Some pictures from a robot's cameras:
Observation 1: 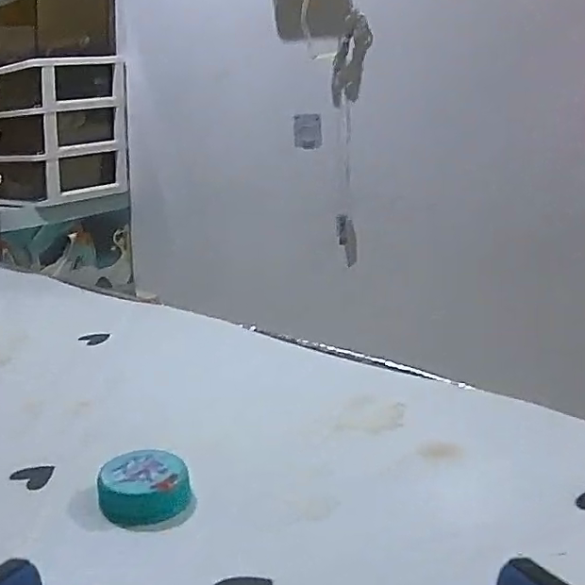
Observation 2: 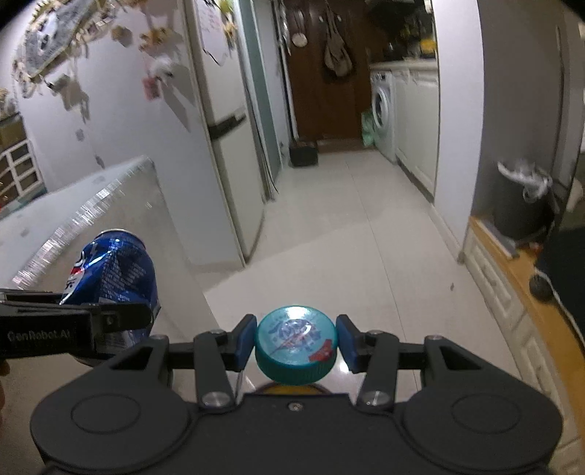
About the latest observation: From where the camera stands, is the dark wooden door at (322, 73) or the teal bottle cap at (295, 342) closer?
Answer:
The teal bottle cap.
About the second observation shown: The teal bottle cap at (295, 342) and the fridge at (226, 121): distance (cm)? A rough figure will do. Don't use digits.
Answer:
One hundred twenty-one centimetres.
